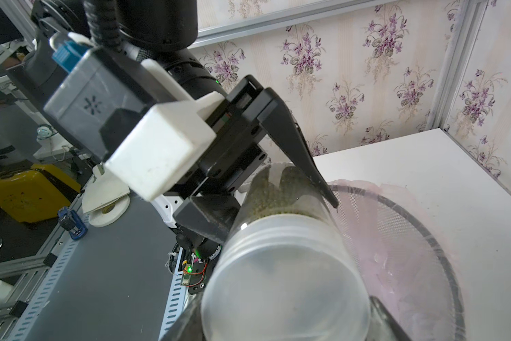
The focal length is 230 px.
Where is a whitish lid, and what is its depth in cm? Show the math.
Pixel: (286, 294)
Edges: (203, 297), (368, 301)
Size in pixels = √((368 - 203)² + (301 - 297)²) = 165 px
True size ≈ 6.0 cm
Distance = focal length × true size / size in pixels = 230 × 6.0 / 165 = 8.4 cm
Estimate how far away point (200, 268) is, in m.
0.544
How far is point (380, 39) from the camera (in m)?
0.620
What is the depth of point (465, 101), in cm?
68.6
